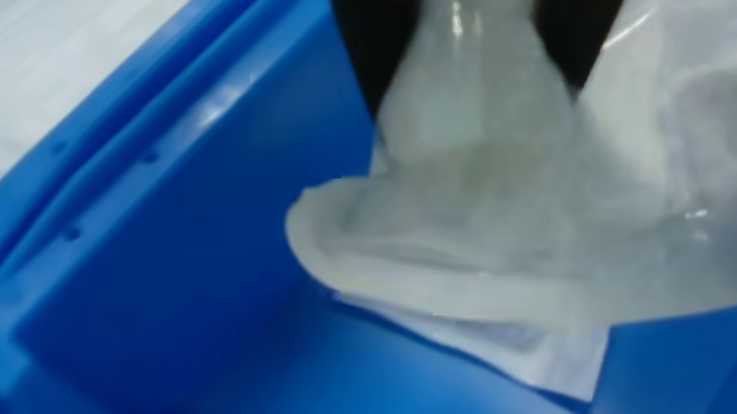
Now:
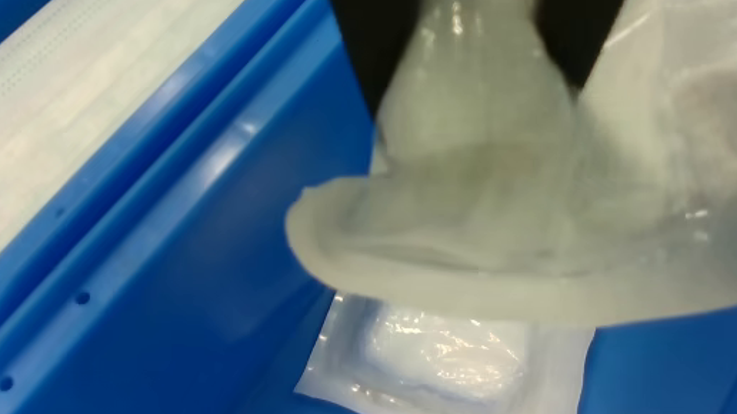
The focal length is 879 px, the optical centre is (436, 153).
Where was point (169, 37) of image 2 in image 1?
out of view
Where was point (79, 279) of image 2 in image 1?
[143, 142]
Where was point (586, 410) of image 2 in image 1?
[616, 331]
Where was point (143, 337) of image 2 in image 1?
[198, 212]
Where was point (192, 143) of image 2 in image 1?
[254, 22]
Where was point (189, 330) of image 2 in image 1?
[239, 215]
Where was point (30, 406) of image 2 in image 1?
[93, 259]
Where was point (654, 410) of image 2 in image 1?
[684, 335]
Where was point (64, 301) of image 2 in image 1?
[129, 163]
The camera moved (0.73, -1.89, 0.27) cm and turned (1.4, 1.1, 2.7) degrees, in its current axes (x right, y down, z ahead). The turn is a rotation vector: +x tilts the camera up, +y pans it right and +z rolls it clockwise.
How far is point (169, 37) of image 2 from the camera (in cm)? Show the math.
In image 1: out of view, so can't triangulate
Estimated depth ≈ 32.0 cm
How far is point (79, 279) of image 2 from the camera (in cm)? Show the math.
In image 1: (143, 142)
Lens distortion: small
Corrected for the turn = (143, 142) rotated by (-1.4, -1.1, -2.7) degrees = (124, 178)
Disparity in y = 178 - 279 = -101 px
Pixels from centre = 178 - 153 = 25 px
Depth = (focal length * move down - pixels from centre * move ahead) / disparity = (879 * (-1.89) - 25 * 0.27) / (-101) = (-1661.31 - 6.75) / (-101) = -1668.06 / (-101) = 16.5 cm
